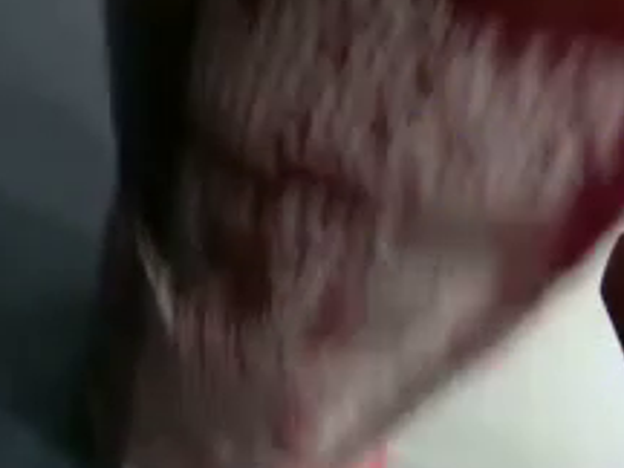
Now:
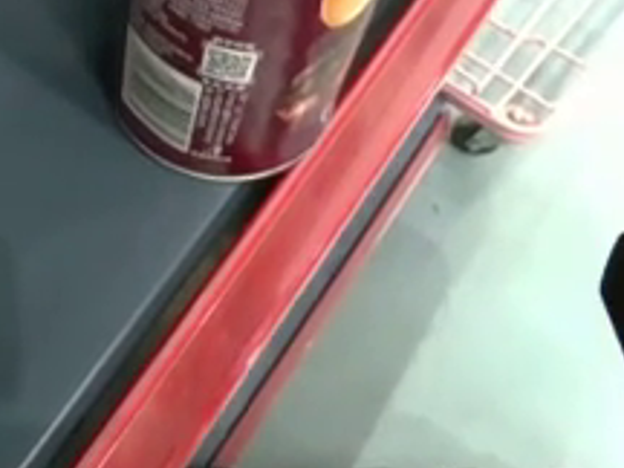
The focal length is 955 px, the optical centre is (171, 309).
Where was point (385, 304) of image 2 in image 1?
hidden
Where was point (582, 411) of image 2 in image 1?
[535, 406]
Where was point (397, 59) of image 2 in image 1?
hidden
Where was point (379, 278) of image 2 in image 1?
hidden
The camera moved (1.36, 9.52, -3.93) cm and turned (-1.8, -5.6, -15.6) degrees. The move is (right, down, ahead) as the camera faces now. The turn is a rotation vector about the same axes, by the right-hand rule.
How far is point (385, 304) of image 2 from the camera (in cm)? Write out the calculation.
In image 1: hidden, so can't triangulate
Estimated depth ~ 124.2 cm
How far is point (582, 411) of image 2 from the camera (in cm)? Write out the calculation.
In image 1: (535, 406)
Lens distortion: small
With the camera's turn undone = (535, 406) rotated by (1.8, 5.6, 15.6) degrees = (606, 490)
Disparity in y = 490 - 411 = 79 px
Pixels from centre = 490 - 309 = 181 px
Depth = (focal length * move down - pixels from centre * move ahead) / disparity = (955 * 9.52 - 181 * (-3.93)) / 79 = (9091.6 - (-711.33)) / 79 = 9802.93 / 79 = 124.1 cm
